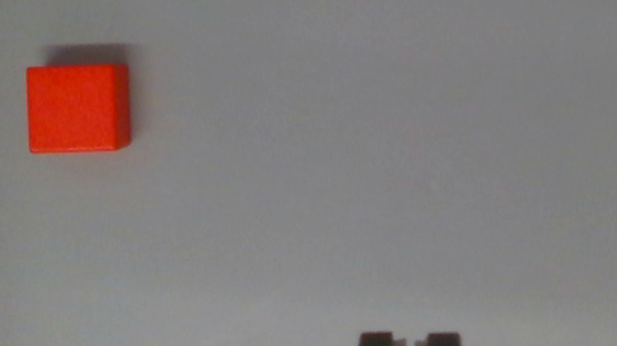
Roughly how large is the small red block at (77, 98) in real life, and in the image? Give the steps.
Physical span ≈ 4.3 cm
Edge pixels: (76, 66), (79, 152)
Span in pixels = √((79 − 76)² + (152 − 66)²) = 86 px
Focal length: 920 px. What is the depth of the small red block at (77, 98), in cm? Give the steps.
Depth = focal length × physical span ÷ span in pixels = 920 × 4.3 ÷ 86 = 46.0 cm
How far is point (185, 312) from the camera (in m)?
0.488
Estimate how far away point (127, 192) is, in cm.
48.9
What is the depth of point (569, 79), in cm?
48.1
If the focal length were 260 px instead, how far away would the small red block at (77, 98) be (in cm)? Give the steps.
Depth = focal length × physical span ÷ span in pixels = 260 × 4.3 ÷ 86 = 13.0 cm
